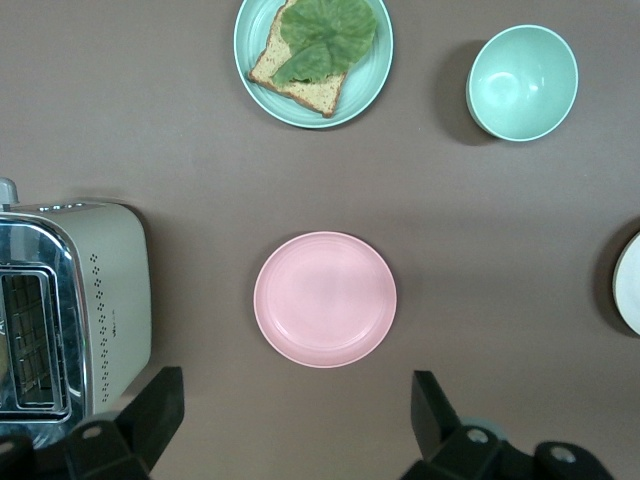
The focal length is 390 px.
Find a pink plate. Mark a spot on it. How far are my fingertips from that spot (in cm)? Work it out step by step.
Where the fingertips would meet: at (298, 390), depth: about 16.4 cm
Pink plate: at (325, 299), depth: about 55.8 cm
Ahead = object depth - fingertip depth = 55.8 - 16.4 = 39.4 cm
Right of the fingertips: about 1.4 cm
Down from the fingertips: about 1.7 cm
Total distance = sqrt(ahead^2 + right^2 + down^2) = sqrt(39.4^2 + 1.4^2 + 1.7^2) = 39.5 cm
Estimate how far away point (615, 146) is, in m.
0.538
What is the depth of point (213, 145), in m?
0.521
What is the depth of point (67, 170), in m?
0.521
